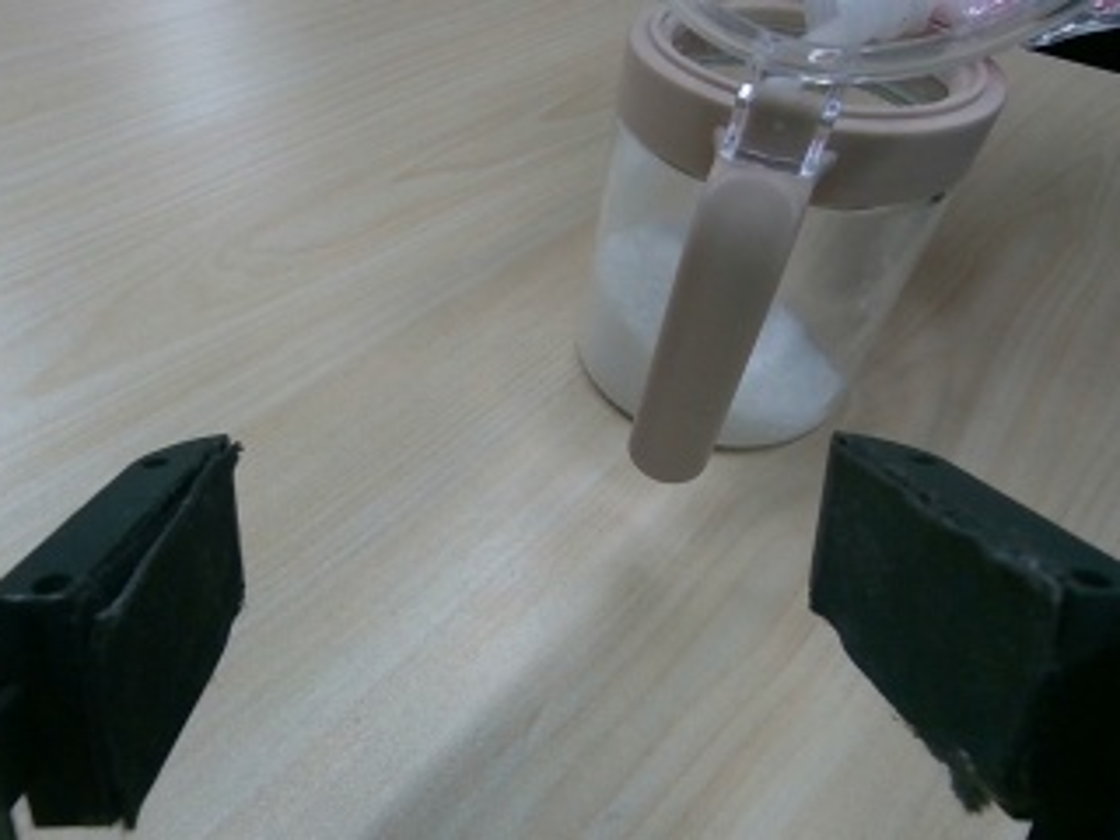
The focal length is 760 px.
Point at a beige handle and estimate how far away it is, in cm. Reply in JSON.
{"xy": [754, 201], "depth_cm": 13.0}
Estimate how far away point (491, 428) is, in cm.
21.0
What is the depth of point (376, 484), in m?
0.195
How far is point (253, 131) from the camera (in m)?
0.325
